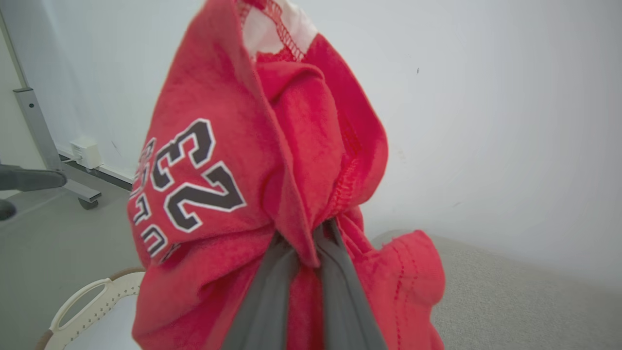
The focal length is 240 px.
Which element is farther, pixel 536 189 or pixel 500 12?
pixel 536 189

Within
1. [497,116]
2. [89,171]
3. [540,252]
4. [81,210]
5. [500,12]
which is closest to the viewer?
[500,12]

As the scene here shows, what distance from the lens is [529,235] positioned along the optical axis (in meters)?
0.492

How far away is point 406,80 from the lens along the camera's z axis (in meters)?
0.438

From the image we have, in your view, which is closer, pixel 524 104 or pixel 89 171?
pixel 524 104

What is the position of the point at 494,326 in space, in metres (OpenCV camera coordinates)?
(0.240, 0.171, 0.289)

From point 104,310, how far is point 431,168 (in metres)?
0.729

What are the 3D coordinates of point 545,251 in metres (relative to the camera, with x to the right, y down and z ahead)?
(0.529, 0.128, 0.494)

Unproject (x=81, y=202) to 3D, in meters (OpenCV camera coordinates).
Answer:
(-0.787, 0.030, 0.785)

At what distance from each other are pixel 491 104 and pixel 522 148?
105 millimetres

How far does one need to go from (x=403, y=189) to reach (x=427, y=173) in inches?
2.47

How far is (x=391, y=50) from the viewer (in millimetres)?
424

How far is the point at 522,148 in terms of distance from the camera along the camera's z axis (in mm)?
423

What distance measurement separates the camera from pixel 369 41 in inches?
16.87

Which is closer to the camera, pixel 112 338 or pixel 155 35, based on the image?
pixel 112 338

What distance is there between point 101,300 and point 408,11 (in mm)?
777

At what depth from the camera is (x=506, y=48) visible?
36.5cm

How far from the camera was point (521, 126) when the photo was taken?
0.407m

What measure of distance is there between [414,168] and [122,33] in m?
0.813

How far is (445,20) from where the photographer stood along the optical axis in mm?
376

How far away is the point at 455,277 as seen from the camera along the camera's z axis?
1.180 ft

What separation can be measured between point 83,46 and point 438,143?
1003 millimetres

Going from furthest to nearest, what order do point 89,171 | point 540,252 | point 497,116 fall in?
point 89,171 → point 540,252 → point 497,116
